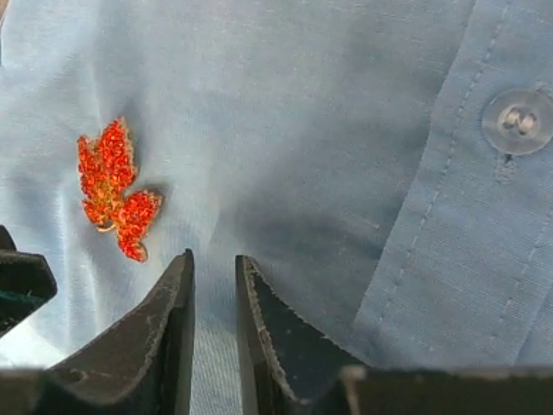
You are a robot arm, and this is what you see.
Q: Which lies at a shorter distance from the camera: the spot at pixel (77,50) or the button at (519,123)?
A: the button at (519,123)
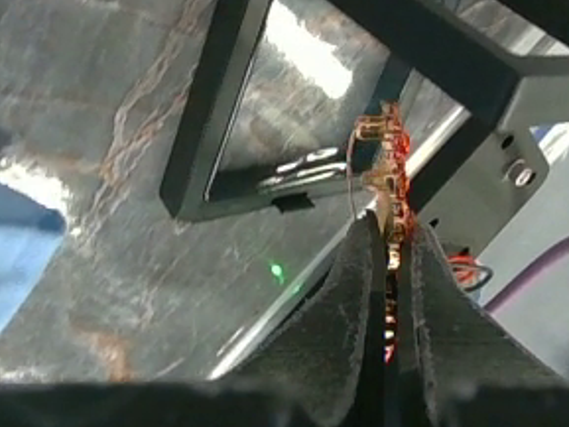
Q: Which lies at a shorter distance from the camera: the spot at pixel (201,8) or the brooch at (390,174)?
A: the brooch at (390,174)
